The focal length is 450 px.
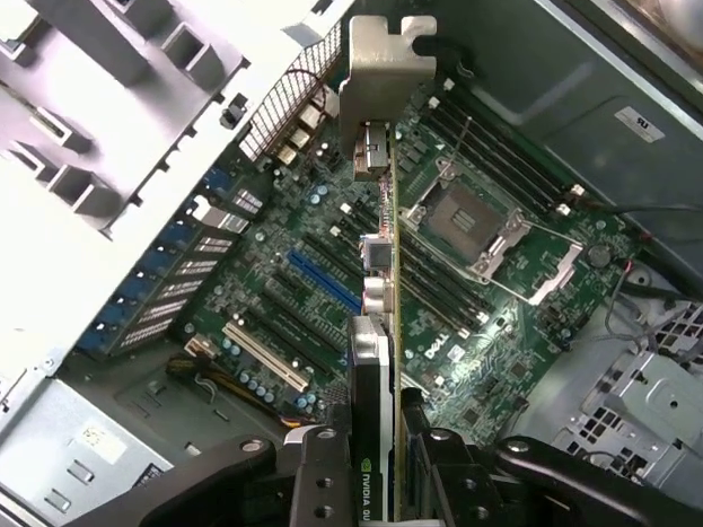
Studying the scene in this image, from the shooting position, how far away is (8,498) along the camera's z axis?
0.24m

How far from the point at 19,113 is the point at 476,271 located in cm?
43.1

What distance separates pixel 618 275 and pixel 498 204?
0.13 meters

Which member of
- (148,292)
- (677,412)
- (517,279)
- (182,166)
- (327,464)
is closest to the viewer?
(327,464)

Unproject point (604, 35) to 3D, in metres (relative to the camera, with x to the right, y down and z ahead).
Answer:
(0.138, -0.125, 0.241)

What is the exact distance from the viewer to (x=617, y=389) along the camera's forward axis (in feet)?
1.05

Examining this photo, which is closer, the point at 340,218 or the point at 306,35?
the point at 306,35

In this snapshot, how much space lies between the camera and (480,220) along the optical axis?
388mm

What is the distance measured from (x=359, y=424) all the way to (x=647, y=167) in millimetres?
301

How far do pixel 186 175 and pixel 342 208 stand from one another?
0.511ft

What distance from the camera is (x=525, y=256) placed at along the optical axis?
393 mm

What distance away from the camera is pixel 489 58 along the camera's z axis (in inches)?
13.27

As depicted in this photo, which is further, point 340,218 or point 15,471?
point 340,218

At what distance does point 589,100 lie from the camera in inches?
11.75

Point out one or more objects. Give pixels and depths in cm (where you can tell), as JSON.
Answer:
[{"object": "gpu", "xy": [374, 351], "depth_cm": 13.9}, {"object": "bracket", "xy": [380, 69]}]

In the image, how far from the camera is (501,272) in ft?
1.28

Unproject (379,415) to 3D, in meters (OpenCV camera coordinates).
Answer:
(0.008, 0.046, 0.133)

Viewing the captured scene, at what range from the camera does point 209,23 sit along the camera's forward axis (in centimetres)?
40.2
